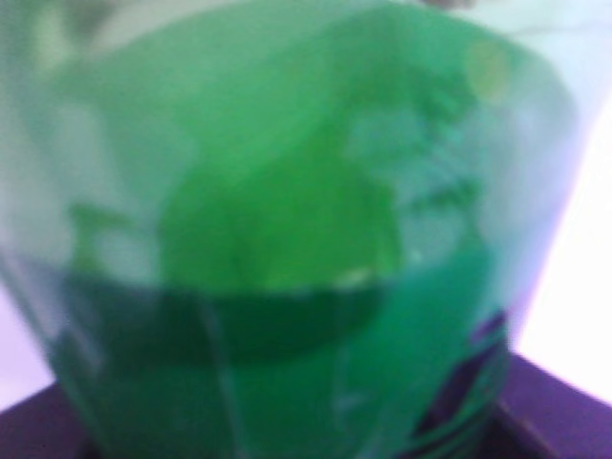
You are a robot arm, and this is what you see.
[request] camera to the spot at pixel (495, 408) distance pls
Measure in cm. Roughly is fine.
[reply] 7cm
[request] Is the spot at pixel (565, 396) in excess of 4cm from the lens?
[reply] yes
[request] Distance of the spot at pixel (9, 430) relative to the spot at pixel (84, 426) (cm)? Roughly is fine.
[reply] 1cm
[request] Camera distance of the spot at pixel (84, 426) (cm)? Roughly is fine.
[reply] 6cm
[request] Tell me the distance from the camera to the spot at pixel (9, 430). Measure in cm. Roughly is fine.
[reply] 6cm
